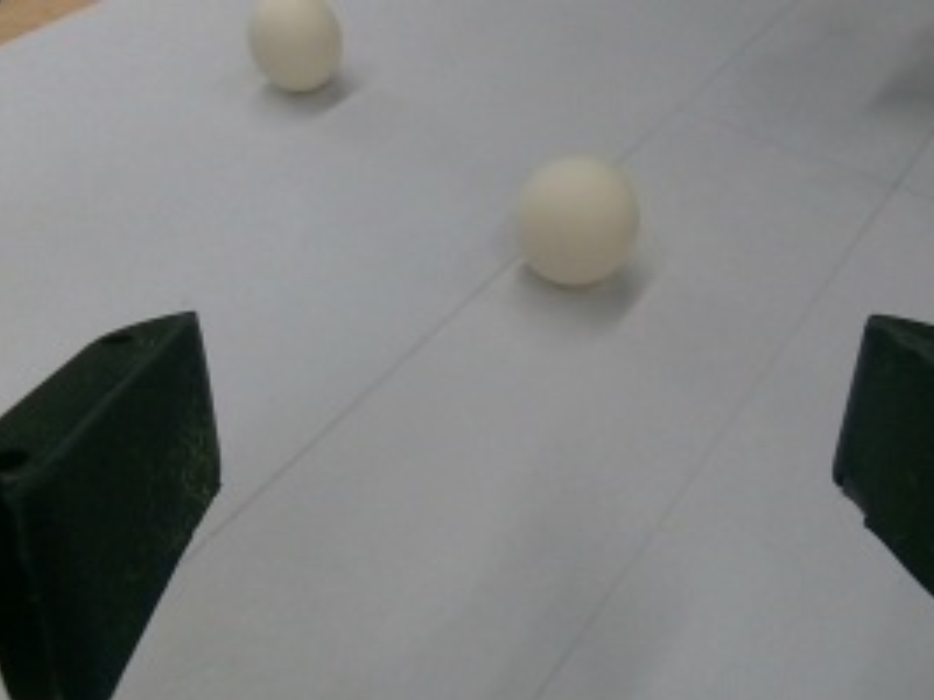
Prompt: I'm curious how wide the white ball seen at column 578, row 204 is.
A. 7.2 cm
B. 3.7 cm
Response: B. 3.7 cm

